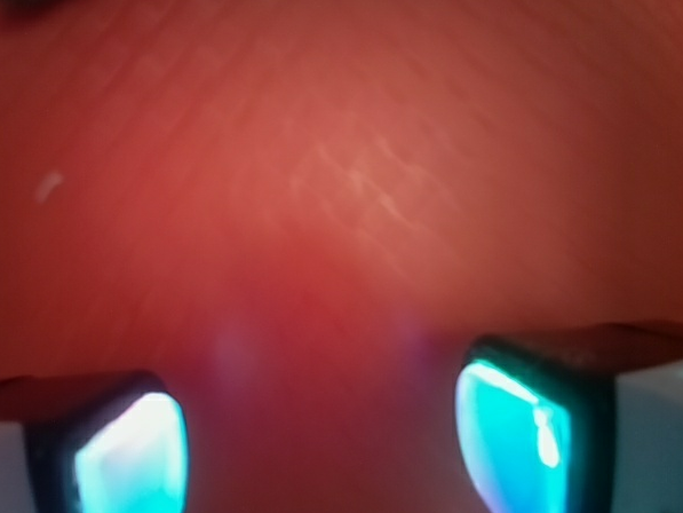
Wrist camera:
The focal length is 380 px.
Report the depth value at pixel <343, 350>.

8.9 cm

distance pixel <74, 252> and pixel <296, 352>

5.8 cm

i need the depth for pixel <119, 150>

8.6 cm

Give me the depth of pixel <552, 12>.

9.1 cm

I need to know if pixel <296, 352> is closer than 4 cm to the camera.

no

